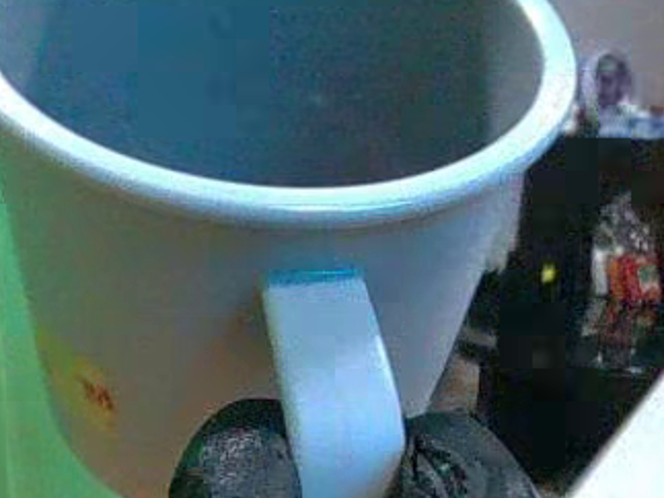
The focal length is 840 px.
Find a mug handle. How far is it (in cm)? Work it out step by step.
Position in the image: (332, 357)
Edges: (295, 456), (403, 440)
Apparent size = √((403 − 295)² + (456 − 440)²) = 109 px
Real size ≈ 1.1 cm
Distance = focal length × real size ÷ apparent size = 840 × 1.1 ÷ 109 = 8.5 cm
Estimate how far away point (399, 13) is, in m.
0.137
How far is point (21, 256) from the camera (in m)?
0.120
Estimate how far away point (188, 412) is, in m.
0.115
